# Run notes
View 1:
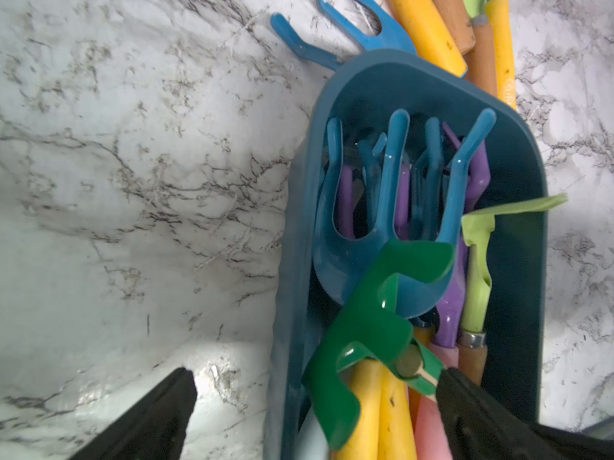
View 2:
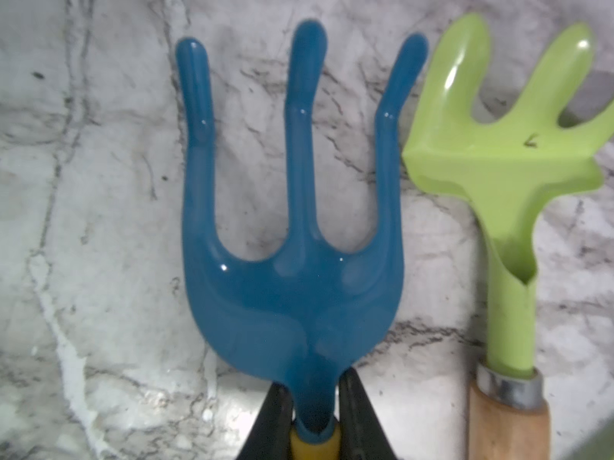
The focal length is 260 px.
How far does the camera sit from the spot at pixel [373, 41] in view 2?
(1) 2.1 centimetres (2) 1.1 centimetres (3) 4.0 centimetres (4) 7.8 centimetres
(4)
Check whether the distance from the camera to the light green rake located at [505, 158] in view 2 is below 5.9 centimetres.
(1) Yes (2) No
(2)
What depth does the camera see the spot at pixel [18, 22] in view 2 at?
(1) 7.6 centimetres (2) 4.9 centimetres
(1)
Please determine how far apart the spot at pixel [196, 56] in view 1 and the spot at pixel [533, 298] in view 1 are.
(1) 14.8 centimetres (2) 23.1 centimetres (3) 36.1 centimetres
(2)
